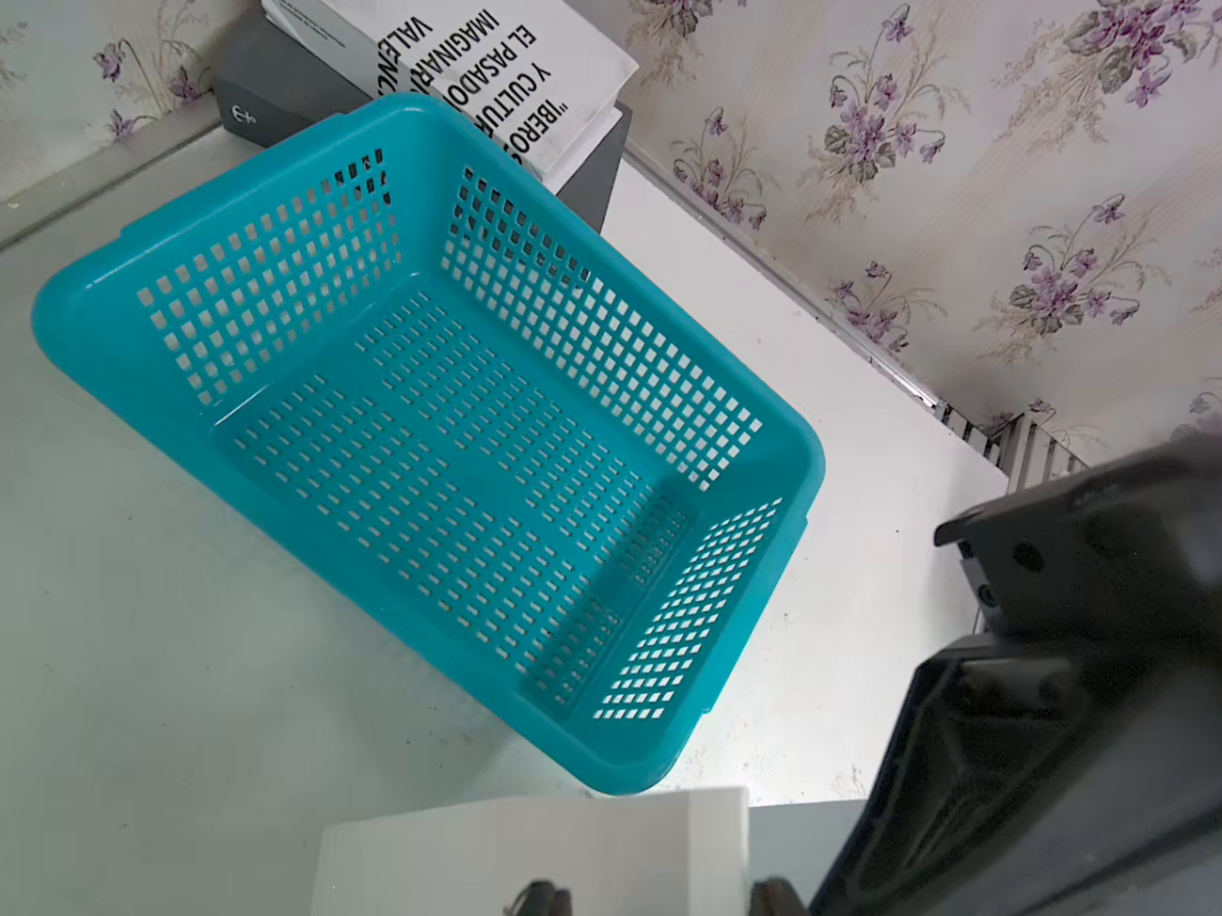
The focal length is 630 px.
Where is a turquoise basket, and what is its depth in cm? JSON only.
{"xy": [360, 329], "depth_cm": 43.9}
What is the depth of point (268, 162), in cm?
34.0
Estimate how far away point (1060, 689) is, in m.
0.127
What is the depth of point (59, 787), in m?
0.304
